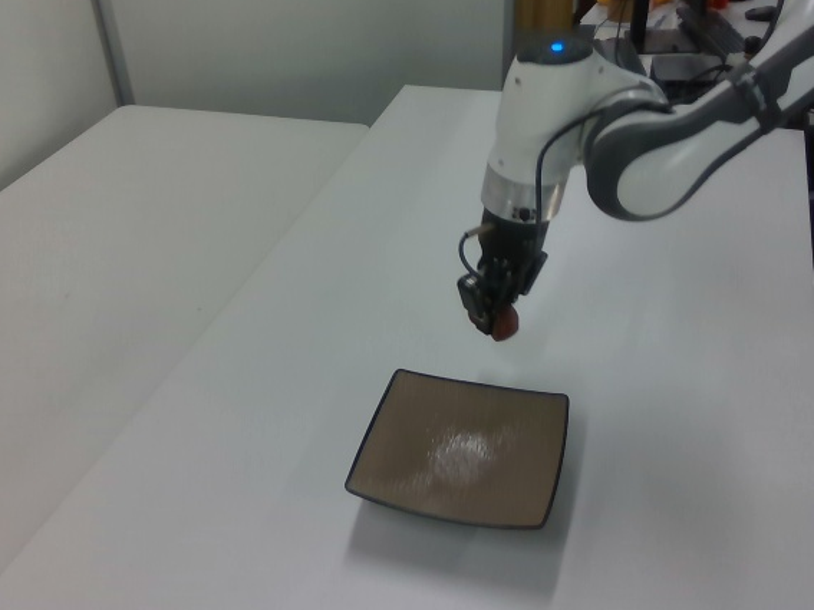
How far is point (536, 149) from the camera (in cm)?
87.8
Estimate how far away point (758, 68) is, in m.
0.77
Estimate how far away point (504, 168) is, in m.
0.91
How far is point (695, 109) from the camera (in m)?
0.79
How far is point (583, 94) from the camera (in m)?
0.85
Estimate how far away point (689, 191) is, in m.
0.82
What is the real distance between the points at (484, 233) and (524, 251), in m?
0.05
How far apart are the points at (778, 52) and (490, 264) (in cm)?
35.5
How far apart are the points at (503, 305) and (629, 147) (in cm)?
31.3
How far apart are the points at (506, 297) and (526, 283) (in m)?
0.03
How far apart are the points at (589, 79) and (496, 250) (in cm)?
21.1
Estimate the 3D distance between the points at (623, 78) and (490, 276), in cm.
25.5
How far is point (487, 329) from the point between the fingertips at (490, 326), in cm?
2.4
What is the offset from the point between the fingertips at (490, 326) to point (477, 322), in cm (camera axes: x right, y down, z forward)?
-1.9, -0.5, -2.4
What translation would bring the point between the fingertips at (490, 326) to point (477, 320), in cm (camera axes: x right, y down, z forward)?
-1.9, -0.7, -2.5
